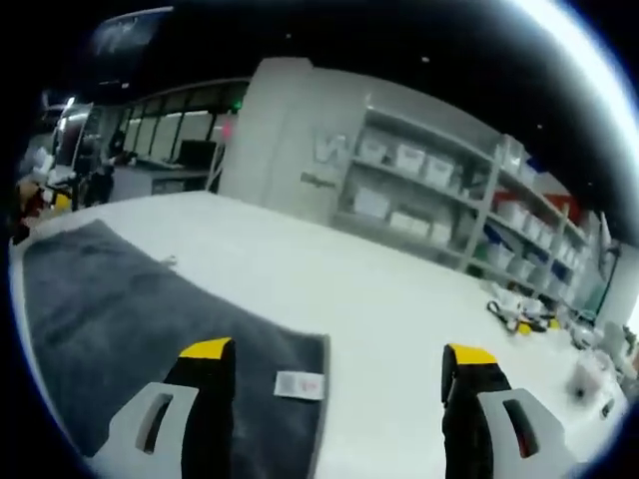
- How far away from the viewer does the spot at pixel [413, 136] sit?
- roughly 2.23m
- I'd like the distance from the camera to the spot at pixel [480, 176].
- roughly 2.46m
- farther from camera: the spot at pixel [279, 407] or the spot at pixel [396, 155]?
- the spot at pixel [396, 155]
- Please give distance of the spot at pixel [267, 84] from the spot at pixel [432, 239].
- roughly 3.32m
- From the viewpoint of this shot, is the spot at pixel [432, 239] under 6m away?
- yes
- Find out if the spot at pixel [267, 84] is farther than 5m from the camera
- no
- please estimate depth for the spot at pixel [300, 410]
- roughly 0.17m
